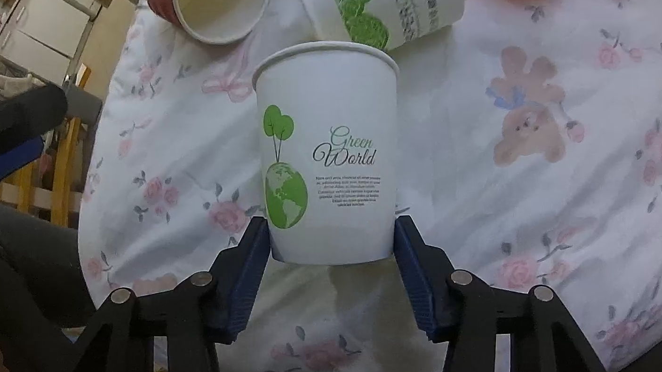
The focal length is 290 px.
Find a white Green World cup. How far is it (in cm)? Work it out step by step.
Position in the image: (325, 98)
Edge pixels: (325, 42), (325, 264)
Span in the image = 264 - 42 = 222 px
Actual span ≈ 8.1 cm
Depth = focal length * actual span / span in the image = 290 * 8.1 / 222 = 10.6 cm
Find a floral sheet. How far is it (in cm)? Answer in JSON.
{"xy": [558, 156], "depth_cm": 11.6}
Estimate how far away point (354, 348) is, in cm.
11.4
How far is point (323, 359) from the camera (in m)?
0.116
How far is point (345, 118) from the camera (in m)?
0.102
